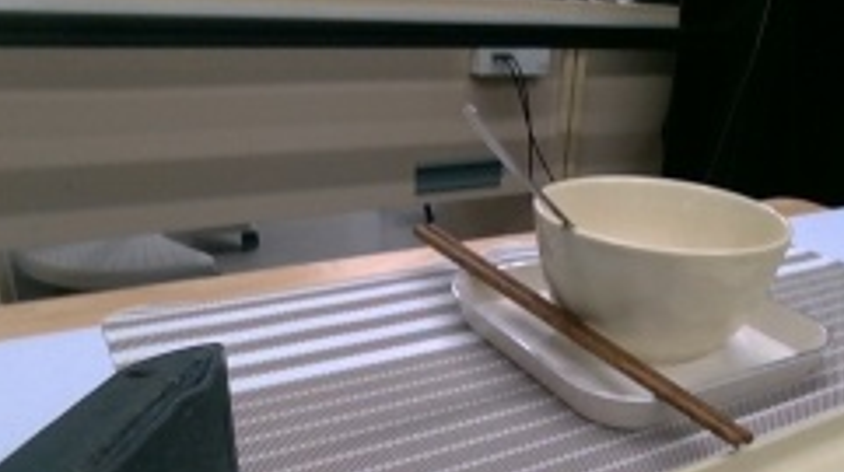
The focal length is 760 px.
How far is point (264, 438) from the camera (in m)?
0.291
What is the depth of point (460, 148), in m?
1.599
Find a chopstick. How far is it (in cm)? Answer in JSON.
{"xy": [565, 323], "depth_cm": 34.1}
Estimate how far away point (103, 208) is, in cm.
129.9
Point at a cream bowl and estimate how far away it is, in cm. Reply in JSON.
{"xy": [663, 263], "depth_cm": 31.0}
